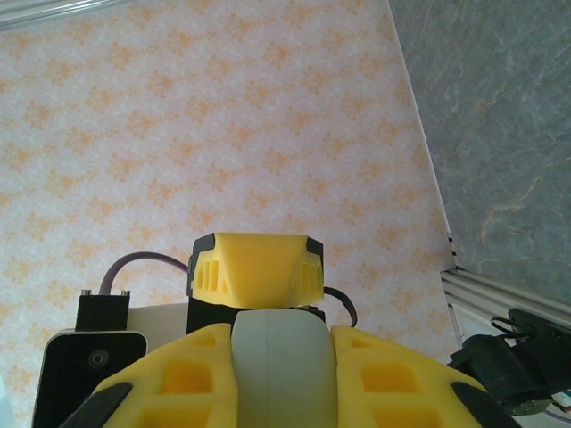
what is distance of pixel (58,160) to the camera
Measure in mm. 691
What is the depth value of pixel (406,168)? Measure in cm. 74.6
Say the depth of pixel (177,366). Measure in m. 0.070
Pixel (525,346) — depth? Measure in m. 0.434
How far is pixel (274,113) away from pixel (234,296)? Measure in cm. 65.7
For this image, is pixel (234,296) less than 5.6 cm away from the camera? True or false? False.
